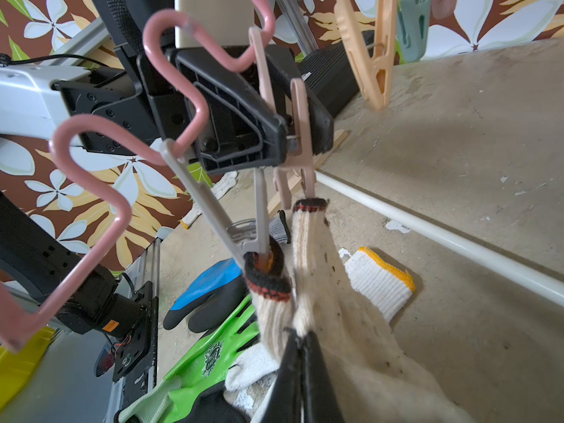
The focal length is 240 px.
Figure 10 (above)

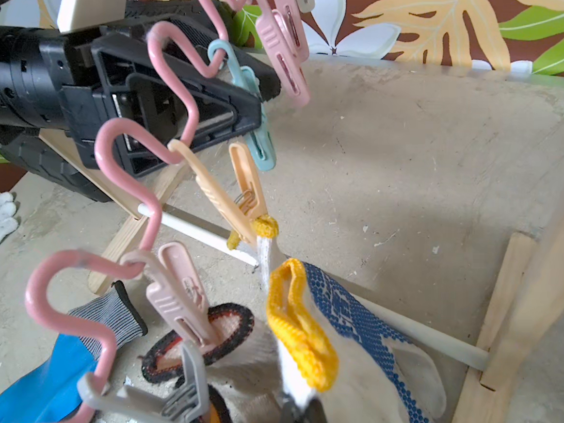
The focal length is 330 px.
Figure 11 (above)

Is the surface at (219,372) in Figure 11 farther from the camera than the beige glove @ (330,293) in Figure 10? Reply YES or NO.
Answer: YES.
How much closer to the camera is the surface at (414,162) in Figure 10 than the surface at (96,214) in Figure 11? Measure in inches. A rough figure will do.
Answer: 8 in.
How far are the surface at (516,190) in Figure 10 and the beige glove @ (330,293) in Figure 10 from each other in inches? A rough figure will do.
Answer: 9 in.
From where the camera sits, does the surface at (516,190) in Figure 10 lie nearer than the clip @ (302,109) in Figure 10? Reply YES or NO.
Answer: NO.
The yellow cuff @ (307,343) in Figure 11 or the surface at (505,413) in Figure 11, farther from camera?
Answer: The surface at (505,413) in Figure 11.
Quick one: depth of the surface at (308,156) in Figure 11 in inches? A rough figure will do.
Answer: 17 in.
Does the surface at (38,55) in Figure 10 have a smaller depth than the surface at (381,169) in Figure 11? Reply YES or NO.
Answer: NO.
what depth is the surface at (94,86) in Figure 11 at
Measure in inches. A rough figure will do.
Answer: 7 in.
